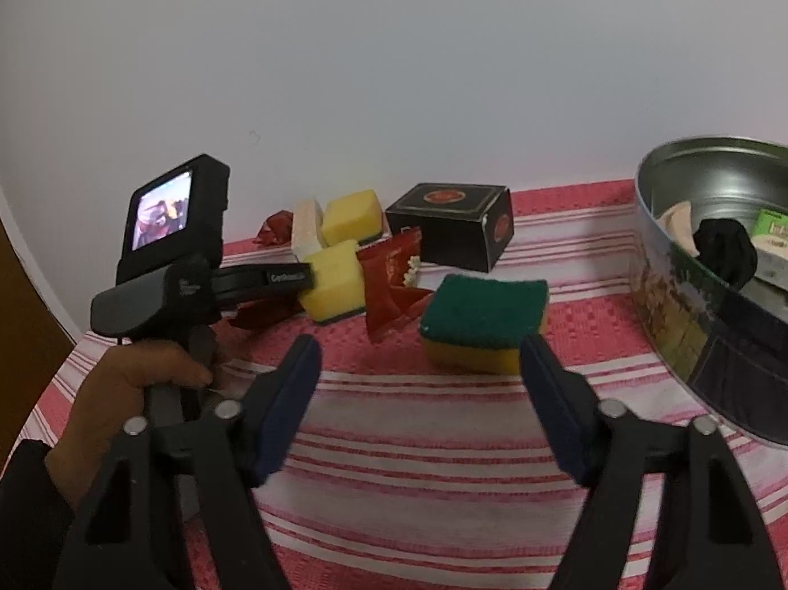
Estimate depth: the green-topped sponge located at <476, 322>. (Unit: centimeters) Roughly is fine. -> 18 cm.
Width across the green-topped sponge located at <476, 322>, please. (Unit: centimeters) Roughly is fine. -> It's about 7 cm across.
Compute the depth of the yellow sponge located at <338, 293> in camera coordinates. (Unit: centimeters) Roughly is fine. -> Its depth is about 24 cm.
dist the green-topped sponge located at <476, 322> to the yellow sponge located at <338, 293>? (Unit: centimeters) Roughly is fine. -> That's roughly 11 cm.
